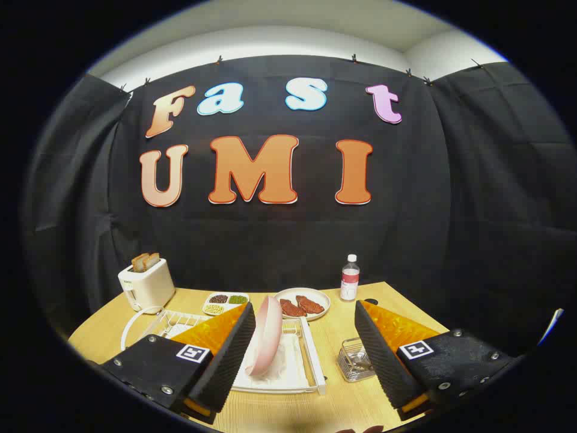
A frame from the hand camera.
From the lens, point (x=302, y=176) is about 73.2 centimeters away.
The real-world distance between point (x=377, y=298) and the toaster at pixel (x=146, y=284) is approximately 74.5 centimeters.
Checking point (x=363, y=202) against the toaster at pixel (x=146, y=284), the farther from the camera turns out to be point (x=363, y=202).
The z-distance from the camera to point (x=311, y=296) is 62.5 centimeters.
